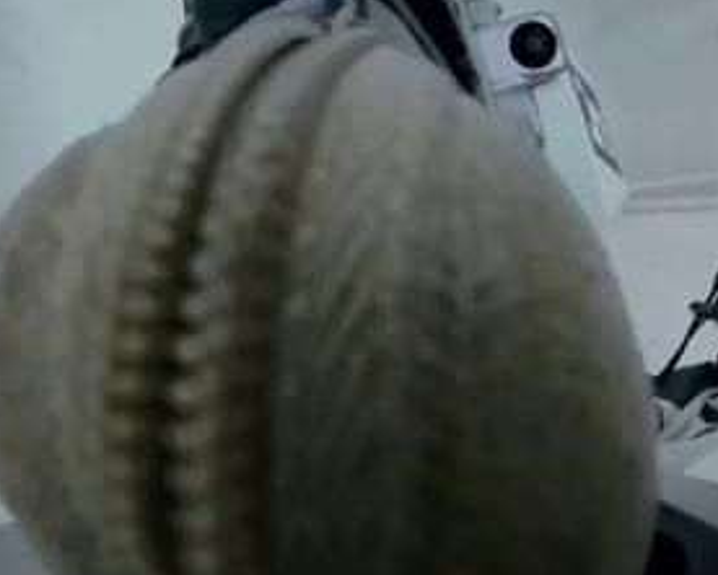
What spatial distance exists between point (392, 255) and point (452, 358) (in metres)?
0.015

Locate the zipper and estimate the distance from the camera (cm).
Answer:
(167, 338), 4.9 cm

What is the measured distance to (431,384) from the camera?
0.157 ft

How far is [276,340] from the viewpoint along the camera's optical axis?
50 mm

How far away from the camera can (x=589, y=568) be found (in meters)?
0.044

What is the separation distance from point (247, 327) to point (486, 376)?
3.1cm

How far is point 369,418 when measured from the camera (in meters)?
0.048

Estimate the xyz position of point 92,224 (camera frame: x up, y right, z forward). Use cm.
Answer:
(0.9, -3.9, 5.2)

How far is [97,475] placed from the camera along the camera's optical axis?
0.046m

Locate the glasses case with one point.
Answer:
[317,415]

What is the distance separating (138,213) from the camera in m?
0.050

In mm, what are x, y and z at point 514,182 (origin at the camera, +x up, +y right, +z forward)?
(16, 23, 54)

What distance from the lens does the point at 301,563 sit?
0.045 metres

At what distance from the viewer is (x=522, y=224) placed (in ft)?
0.173

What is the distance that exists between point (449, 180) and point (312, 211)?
0.020 meters

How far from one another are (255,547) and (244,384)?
0.84 inches
